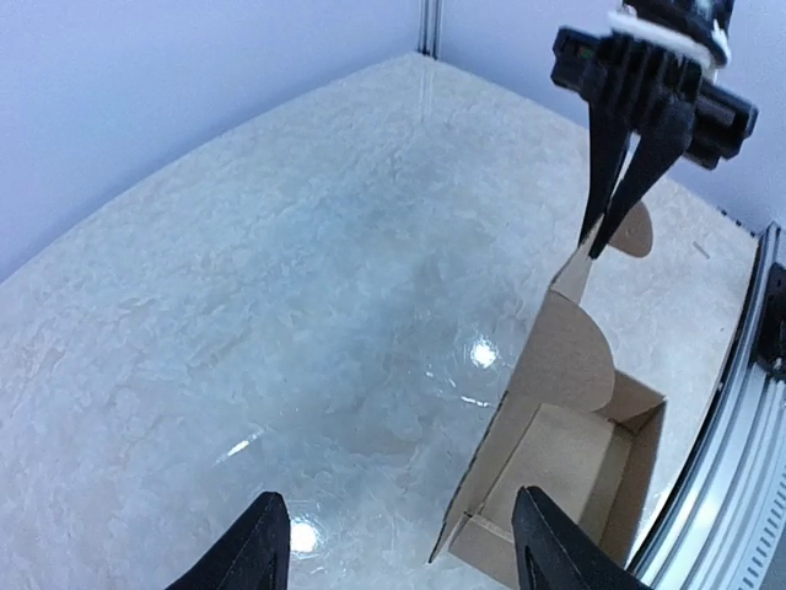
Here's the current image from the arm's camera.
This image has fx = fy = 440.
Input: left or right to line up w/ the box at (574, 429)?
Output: right
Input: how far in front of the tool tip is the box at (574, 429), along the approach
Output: 180 millimeters
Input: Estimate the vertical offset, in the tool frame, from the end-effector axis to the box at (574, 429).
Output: 153 millimeters down
